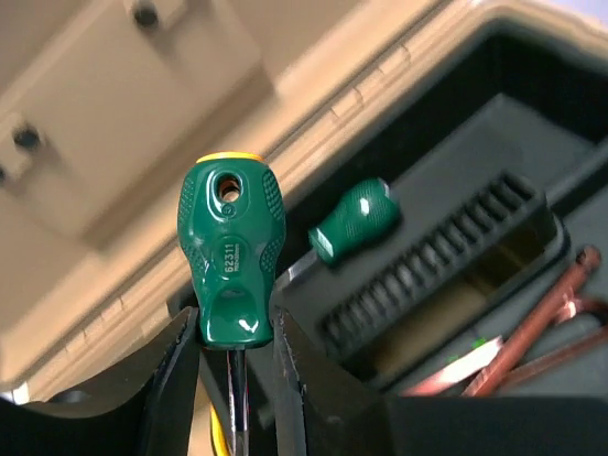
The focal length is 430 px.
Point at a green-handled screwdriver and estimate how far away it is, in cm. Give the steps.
Position in the image: (367, 212)
Opposite edges: (285, 270), (390, 196)
Span in the image = sqrt((390 - 285)^2 + (270 - 196)^2) = 128 px
Physical span: about 8.9 cm
Depth = focal length * physical span / span in the image = 430 * 8.9 / 128 = 29.9 cm
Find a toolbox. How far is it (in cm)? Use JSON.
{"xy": [46, 269], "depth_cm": 31.7}
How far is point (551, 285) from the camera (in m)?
0.223
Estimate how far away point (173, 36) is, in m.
0.237
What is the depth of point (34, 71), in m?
0.223
